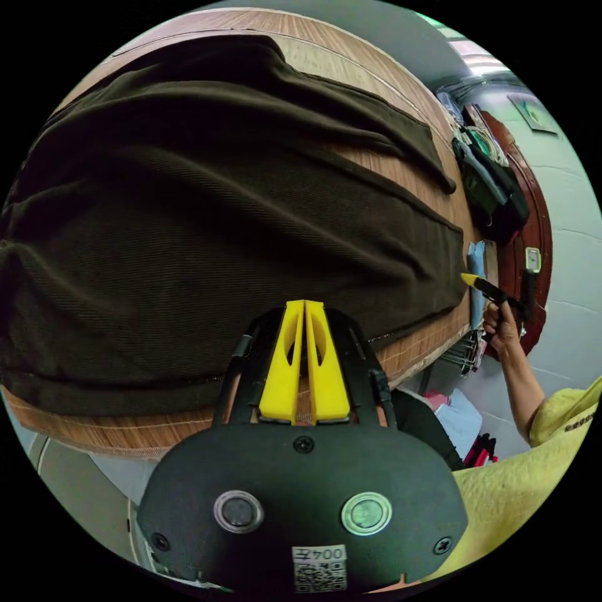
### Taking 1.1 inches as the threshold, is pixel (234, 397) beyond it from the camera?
yes

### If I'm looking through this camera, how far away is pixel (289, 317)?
Roughly 4.2 inches.

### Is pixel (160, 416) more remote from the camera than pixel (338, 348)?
yes

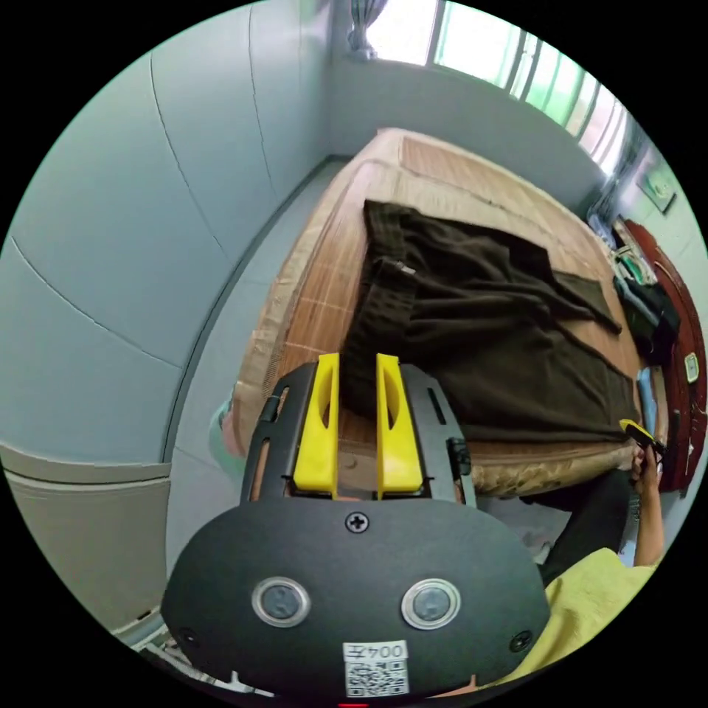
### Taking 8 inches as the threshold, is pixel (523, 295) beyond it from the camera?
yes

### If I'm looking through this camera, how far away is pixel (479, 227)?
Roughly 14.5 inches.

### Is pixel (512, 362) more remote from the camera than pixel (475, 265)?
no

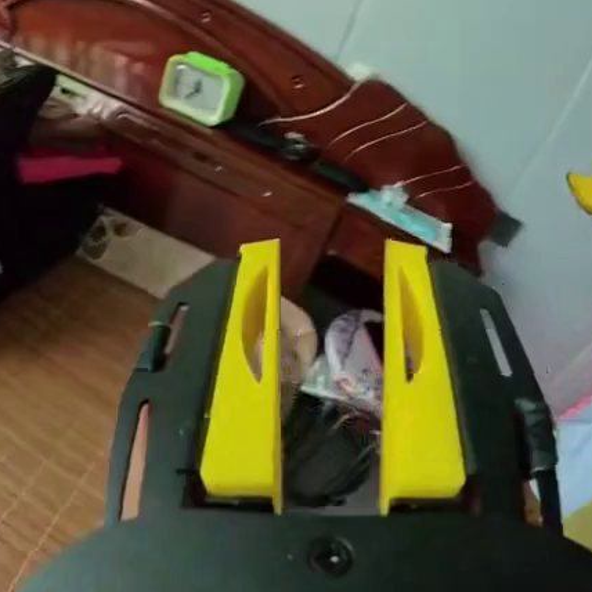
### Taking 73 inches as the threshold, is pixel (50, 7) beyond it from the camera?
no

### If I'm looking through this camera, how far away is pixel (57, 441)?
Roughly 24.1 inches.

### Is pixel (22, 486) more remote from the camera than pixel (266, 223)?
no

